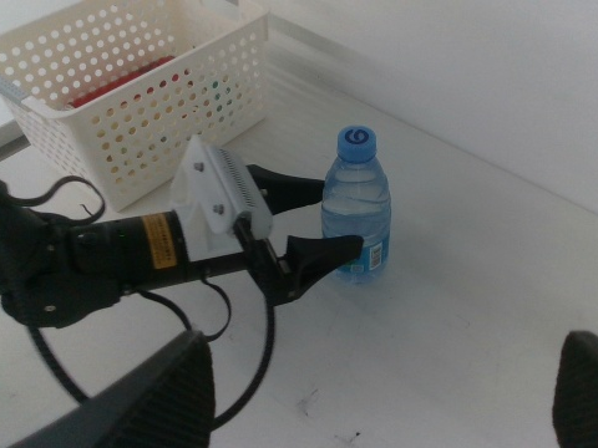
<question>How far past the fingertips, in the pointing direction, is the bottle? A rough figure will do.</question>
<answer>349 millimetres</answer>
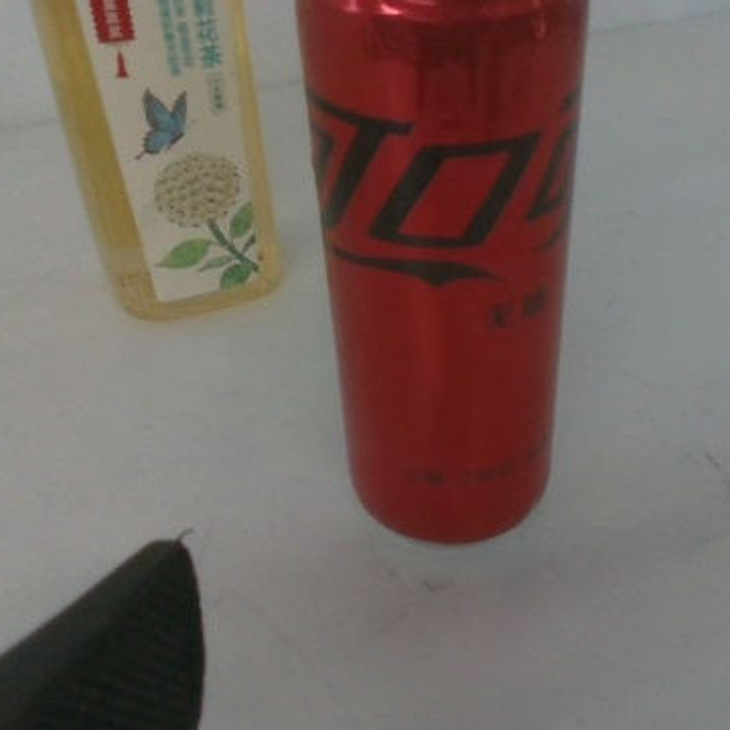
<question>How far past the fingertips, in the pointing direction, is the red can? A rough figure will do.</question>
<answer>81 millimetres</answer>
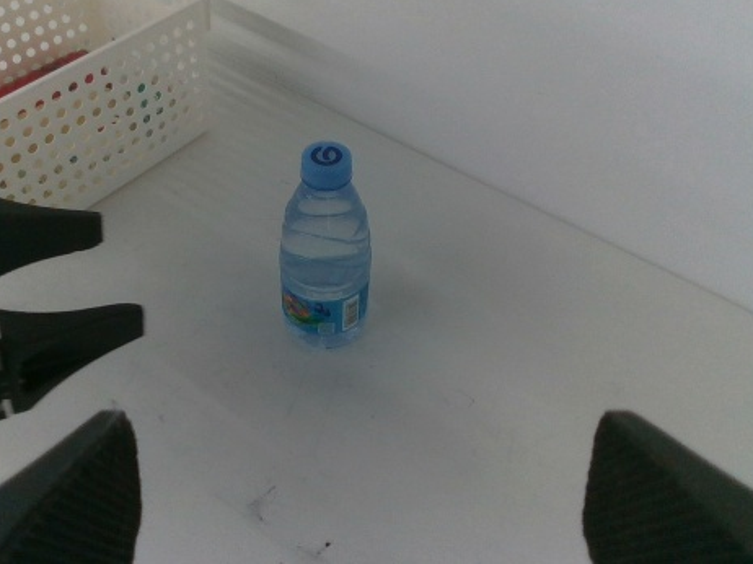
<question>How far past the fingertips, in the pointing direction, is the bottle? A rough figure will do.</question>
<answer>353 millimetres</answer>
